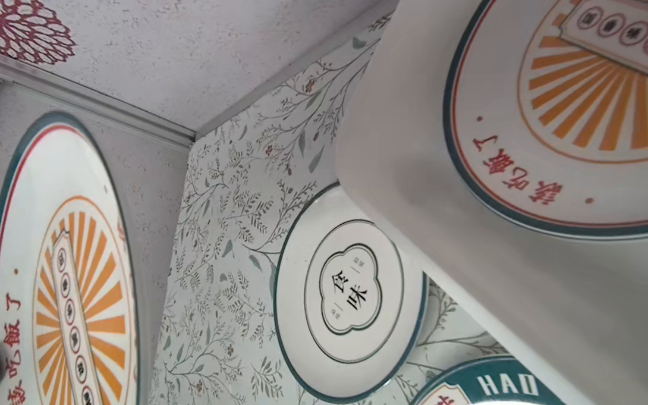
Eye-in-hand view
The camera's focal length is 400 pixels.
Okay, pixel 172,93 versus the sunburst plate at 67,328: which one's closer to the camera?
That would be the sunburst plate at 67,328.
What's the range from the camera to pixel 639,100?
0.227 metres or so.
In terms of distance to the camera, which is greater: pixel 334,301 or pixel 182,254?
Pixel 182,254, I'd say.
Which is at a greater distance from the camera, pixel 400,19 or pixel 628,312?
Pixel 400,19, it's more distant.
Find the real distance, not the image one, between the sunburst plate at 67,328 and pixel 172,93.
It's about 0.588 metres.
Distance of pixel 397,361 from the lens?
Pixel 397,361 sits about 0.306 metres away.
